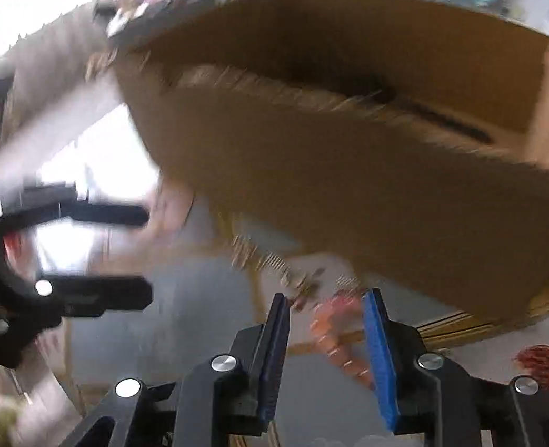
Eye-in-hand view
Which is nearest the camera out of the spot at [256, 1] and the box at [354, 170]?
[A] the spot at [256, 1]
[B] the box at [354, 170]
[B] the box at [354, 170]
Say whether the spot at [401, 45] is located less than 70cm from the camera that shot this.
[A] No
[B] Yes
[B] Yes
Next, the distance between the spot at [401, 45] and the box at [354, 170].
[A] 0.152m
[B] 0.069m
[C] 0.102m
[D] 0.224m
[D] 0.224m
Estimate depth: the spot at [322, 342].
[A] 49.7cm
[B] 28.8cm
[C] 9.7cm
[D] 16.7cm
[D] 16.7cm
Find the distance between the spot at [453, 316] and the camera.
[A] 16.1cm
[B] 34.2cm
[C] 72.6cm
[A] 16.1cm
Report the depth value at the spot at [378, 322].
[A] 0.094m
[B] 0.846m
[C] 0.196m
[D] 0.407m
[A] 0.094m
